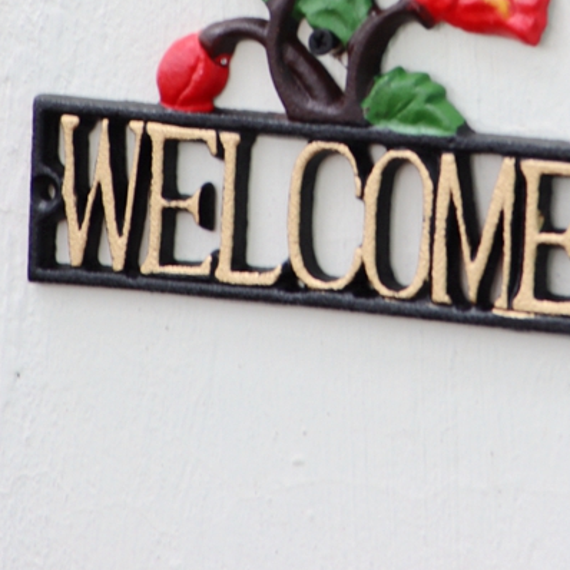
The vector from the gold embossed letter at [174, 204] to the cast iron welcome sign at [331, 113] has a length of seven centimetres.
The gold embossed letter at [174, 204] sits eighty-six centimetres from the camera.
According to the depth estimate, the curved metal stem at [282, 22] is eighty-four centimetres from the camera.
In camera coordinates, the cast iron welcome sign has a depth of eighty-four centimetres.
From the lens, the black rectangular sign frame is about eighty-three centimetres away.
